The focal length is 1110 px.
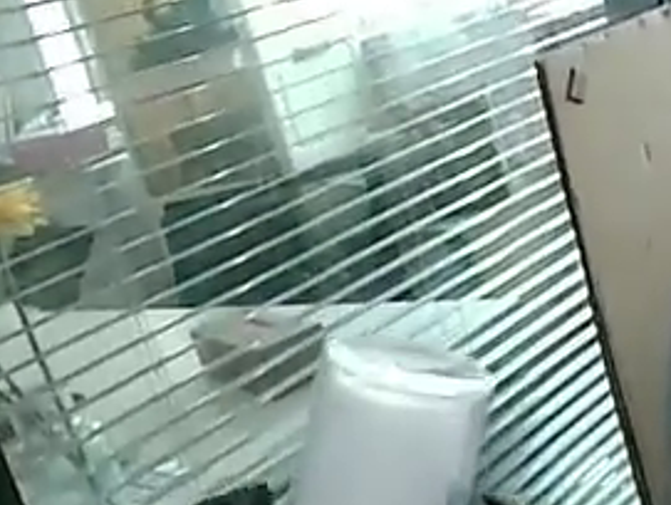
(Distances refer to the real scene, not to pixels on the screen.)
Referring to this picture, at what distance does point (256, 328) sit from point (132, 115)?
7.83 inches

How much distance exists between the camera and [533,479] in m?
1.159

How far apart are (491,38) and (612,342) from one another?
12.91 inches

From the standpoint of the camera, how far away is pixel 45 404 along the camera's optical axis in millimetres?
797

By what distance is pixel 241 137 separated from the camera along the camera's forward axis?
919 mm

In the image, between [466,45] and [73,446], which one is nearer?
[73,446]

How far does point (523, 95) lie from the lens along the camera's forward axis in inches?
45.75

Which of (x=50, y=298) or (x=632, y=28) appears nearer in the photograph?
(x=50, y=298)

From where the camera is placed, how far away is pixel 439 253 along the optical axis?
3.519 ft

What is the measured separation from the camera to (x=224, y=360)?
35.55 inches

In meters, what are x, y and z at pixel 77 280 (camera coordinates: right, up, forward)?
(-0.185, -0.021, 0.816)

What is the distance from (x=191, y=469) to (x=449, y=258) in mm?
344

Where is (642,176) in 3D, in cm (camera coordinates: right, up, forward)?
(30.8, 7.6, 111.5)

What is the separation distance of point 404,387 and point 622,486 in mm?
1197

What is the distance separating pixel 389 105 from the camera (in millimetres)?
1035

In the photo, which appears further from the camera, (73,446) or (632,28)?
(632,28)

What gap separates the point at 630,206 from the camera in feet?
3.590

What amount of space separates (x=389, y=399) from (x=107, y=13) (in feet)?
2.502

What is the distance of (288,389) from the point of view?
946 millimetres

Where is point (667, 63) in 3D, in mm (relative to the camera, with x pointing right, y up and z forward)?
(341, 194, 1153)

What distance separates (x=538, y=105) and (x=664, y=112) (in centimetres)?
12.9
